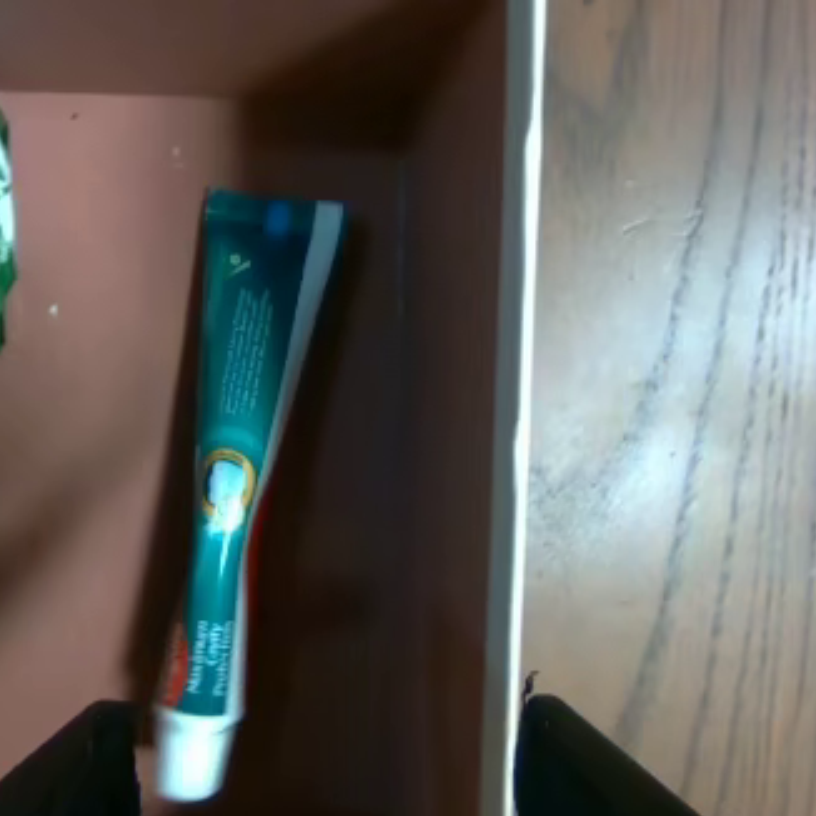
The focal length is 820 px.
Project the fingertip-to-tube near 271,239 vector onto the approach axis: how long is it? 11.9 centimetres
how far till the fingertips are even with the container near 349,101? 13.9 centimetres
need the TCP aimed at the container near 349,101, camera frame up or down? Up
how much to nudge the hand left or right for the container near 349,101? 1.0 centimetres right
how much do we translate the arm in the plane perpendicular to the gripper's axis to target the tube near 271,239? 0.8 centimetres left, then 3.4 centimetres up
